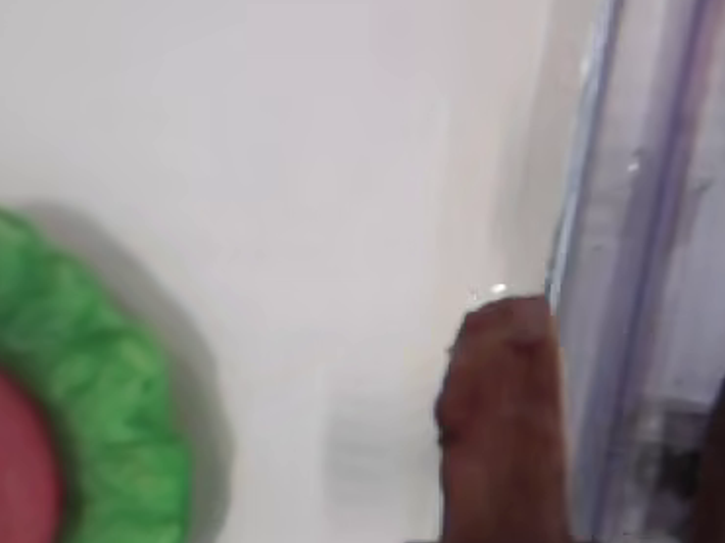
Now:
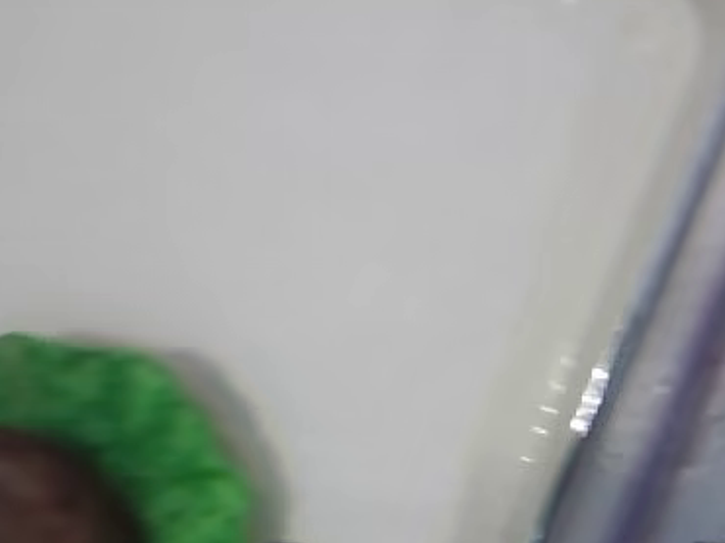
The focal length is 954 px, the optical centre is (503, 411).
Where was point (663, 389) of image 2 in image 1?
[644, 152]
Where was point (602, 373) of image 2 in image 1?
[574, 143]
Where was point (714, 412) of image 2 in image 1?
[704, 172]
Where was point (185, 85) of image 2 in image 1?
out of view
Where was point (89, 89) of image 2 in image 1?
out of view
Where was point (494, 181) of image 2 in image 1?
out of view
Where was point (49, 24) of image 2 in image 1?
out of view
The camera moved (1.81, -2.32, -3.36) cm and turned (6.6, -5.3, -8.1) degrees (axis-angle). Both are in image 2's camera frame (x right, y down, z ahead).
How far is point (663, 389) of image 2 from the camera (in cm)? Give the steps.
Same point in image 1: (644, 152)
Lens distortion: small
Without the rotation = (644, 152) rotated by (-6.6, 5.3, 8.1) degrees = (759, 291)
Parallax in y = 291 - 389 = -98 px
Pixels from centre = 291 - 411 = -120 px
Depth = (focal length * move down - pixels from centre * move ahead) / parallax = (954 * (-2.32) - (-120) * (-3.36)) / (-98) = (-2213.28 - 403.2) / (-98) = -2616.48 / (-98) = 26.7 cm
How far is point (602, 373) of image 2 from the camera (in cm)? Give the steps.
Same point in image 1: (574, 143)
Lens distortion: small
Without the rotation = (574, 143) rotated by (-6.6, 5.3, 8.1) degrees = (690, 274)
Parallax in y = 274 - 373 = -99 px
Pixels from centre = 274 - 411 = -137 px
Depth = (focal length * move down - pixels from centre * move ahead) / parallax = (954 * (-2.32) - (-137) * (-3.36)) / (-99) = (-2213.28 - 460.32) / (-99) = -2673.6 / (-99) = 27.0 cm
